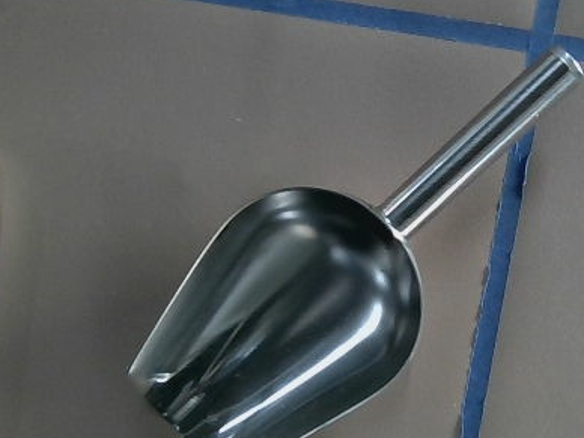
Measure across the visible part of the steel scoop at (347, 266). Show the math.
Actual size ≈ 23.6 cm
Endpoints: (170, 422), (577, 65)
Size in the image = sqrt((577 - 170)^2 + (422 - 65)^2) = 541 px
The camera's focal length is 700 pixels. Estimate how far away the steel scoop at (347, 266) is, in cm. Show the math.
Depth = focal length * actual size / size in the image = 700 * 23.6 / 541 = 30.5 cm
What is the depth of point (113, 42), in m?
0.329
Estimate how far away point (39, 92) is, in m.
0.333
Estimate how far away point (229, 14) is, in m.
0.326
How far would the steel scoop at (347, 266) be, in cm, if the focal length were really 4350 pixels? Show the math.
Depth = focal length * actual size / size in the image = 4350 * 23.6 / 541 = 189.8 cm
